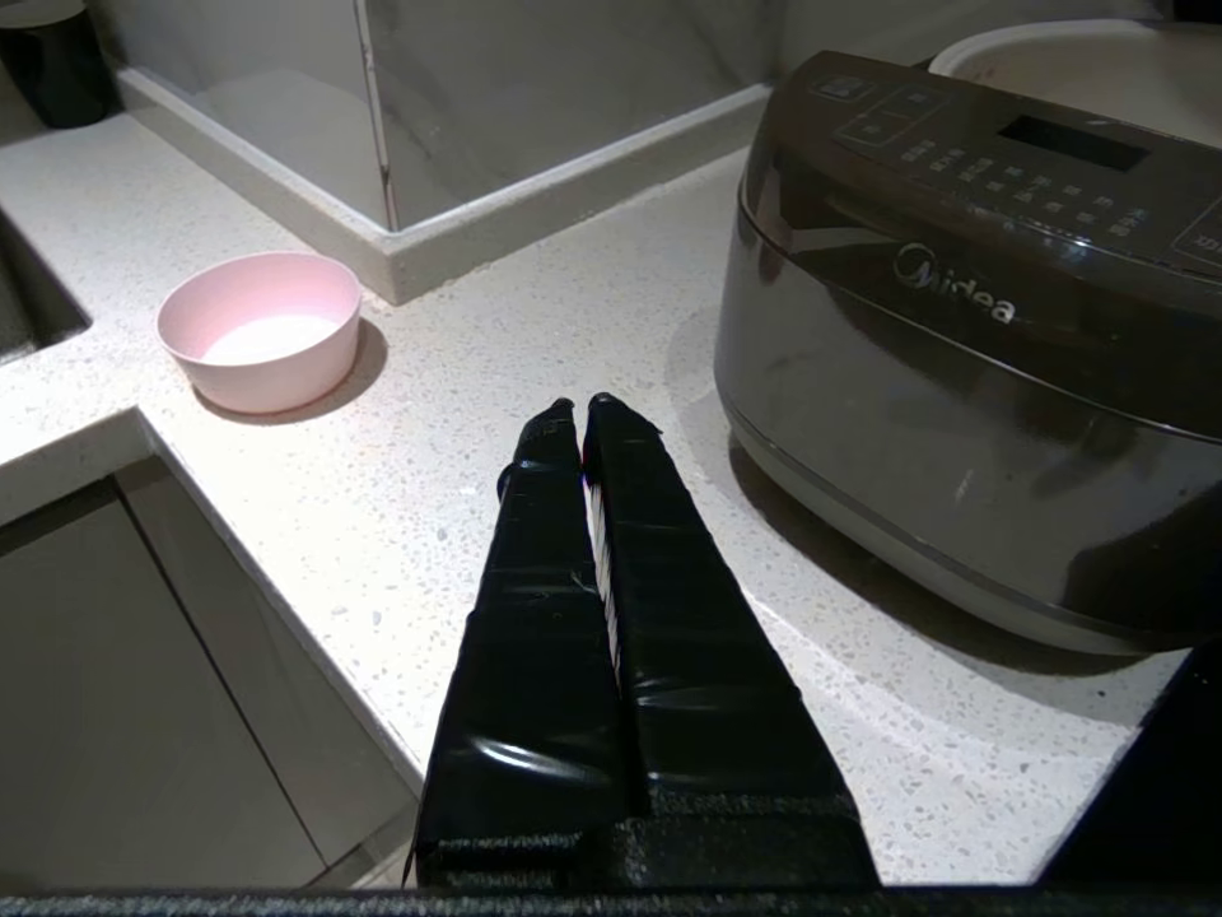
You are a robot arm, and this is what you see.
In the real world, how wide is the bowl @ x=259, y=316 in mm? Roughly is fine.
Answer:
122 millimeters
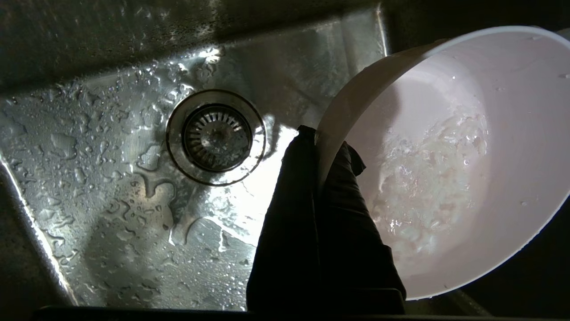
In the real world, how wide is the drain @ x=214, y=128 in mm? Roughly is fine.
Answer:
119 millimeters
